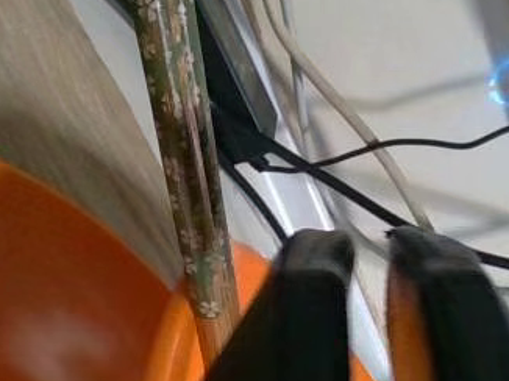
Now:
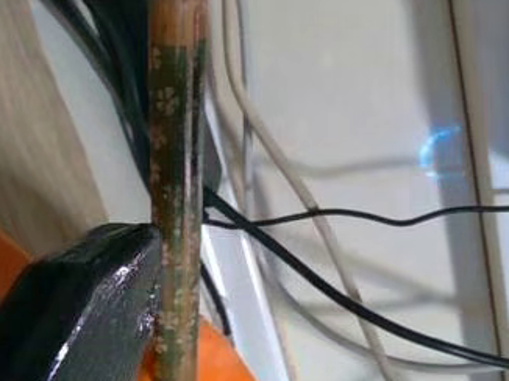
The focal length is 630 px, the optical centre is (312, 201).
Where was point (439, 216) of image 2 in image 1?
[506, 133]
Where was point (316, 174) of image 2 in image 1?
[372, 108]
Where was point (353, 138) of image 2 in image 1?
[406, 64]
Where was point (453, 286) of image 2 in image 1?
out of view
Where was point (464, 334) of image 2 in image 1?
out of view
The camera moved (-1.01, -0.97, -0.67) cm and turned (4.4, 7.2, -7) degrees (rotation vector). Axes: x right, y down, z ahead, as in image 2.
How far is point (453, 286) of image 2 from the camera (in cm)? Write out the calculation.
In image 1: out of view, so can't triangulate
Estimated depth ≈ 47.1 cm
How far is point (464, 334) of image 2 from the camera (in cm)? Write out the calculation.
In image 1: out of view, so can't triangulate
Estimated depth ≈ 48.7 cm
